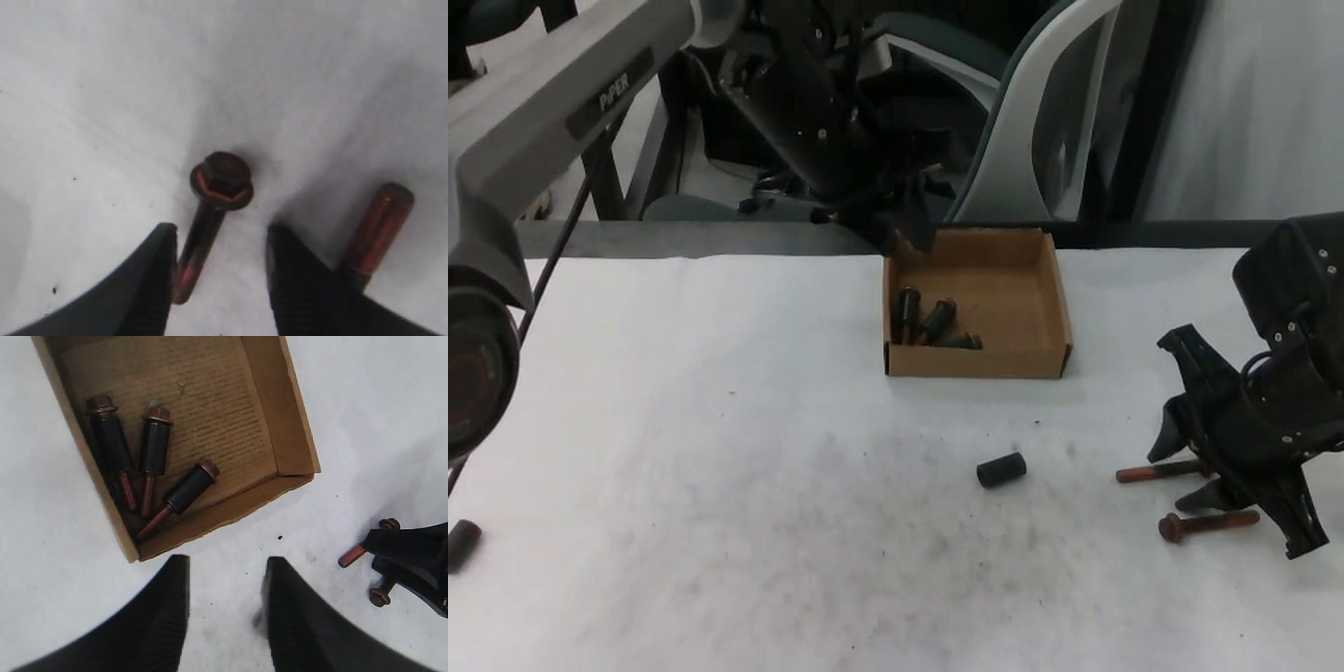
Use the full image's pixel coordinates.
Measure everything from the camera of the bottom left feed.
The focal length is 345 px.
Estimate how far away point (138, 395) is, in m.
0.244
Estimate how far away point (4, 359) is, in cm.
20.9
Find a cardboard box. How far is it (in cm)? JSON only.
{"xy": [287, 420], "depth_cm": 26.8}
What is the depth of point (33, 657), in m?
0.221
